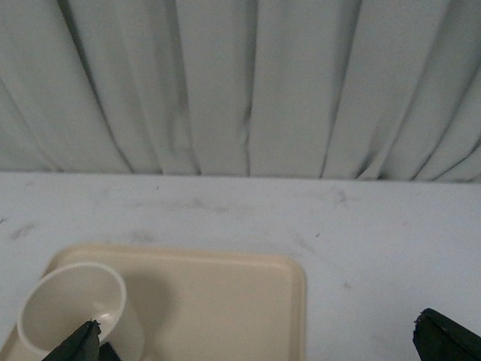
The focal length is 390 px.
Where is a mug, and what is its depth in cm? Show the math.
Location: (80, 292)
Edge pixels: (33, 289), (143, 346)
Size in the image = sqrt((143 - 33)**2 + (346 - 289)**2) = 124 px
True size ~ 11.4 cm
Depth = focal length * true size / size in the image = 390 * 11.4 / 124 = 35.9 cm
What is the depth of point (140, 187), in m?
0.569
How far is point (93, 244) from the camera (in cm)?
48.6
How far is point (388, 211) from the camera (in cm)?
48.8
